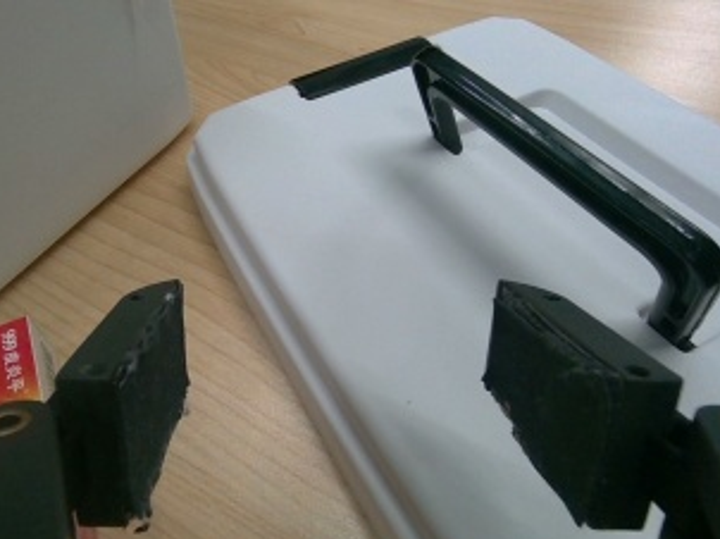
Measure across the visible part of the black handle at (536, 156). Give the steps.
Real size ≈ 10.3 cm
Opposite edges: (417, 53), (709, 306)
Size in pixels = √((709 − 417)² + (306 − 53)²) = 386 px
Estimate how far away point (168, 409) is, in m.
0.089
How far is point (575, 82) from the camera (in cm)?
20.9
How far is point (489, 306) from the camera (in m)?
0.147
